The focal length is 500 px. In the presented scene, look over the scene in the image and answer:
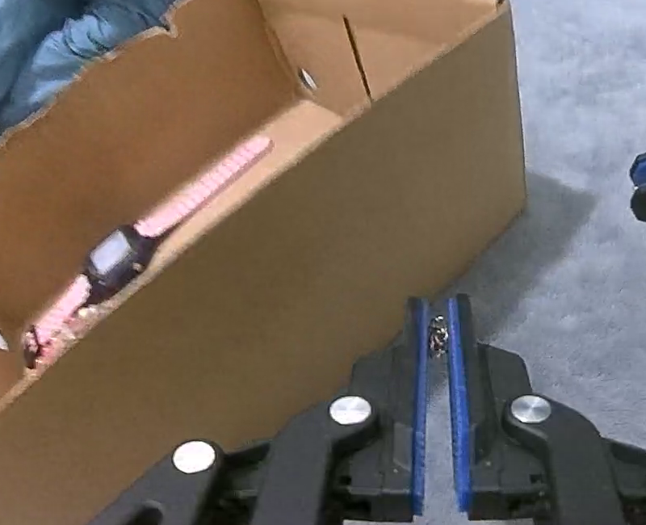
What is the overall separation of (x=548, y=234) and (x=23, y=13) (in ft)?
2.204

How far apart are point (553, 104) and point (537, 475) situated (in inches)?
10.39

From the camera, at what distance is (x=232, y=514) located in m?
0.071

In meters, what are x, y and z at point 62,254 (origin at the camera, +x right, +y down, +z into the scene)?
(-0.184, 0.000, 0.314)

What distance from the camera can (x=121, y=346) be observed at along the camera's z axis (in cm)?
12.5

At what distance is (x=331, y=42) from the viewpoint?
0.265 metres

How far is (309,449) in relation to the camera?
74 mm

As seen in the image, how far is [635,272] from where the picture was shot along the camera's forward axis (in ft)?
0.596

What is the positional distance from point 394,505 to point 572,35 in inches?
14.27

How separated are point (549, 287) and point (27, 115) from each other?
0.674 metres

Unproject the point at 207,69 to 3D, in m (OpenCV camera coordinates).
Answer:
(-0.083, -0.125, 0.312)

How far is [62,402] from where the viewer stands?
0.121m

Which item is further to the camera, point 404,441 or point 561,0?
point 561,0

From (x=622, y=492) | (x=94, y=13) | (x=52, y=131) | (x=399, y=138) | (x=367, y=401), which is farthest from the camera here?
(x=94, y=13)

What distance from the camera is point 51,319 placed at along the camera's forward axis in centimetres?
29.3

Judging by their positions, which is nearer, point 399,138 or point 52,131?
point 399,138

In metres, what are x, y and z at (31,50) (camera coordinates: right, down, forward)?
(-0.419, -0.263, 0.554)

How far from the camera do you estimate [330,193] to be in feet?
0.466

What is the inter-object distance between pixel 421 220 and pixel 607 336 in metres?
0.089

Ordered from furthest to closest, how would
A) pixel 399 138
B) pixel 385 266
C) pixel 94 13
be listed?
1. pixel 94 13
2. pixel 385 266
3. pixel 399 138

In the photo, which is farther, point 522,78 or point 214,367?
point 522,78

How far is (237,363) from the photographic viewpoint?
0.513 feet
